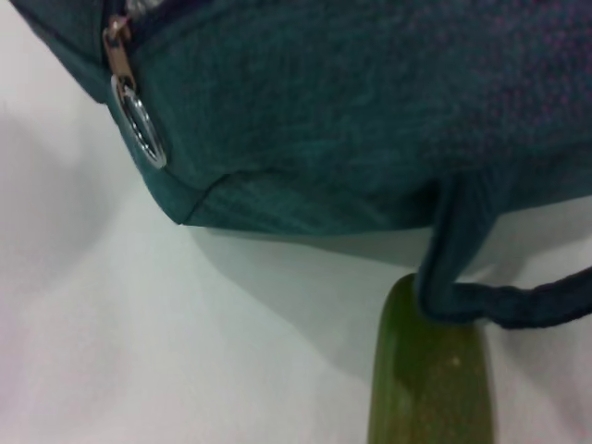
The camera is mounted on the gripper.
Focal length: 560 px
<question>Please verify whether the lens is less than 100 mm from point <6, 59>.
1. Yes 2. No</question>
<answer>2.</answer>
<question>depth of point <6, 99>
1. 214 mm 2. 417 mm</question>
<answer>1.</answer>
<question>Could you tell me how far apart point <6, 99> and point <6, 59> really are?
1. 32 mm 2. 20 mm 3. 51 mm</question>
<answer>2.</answer>
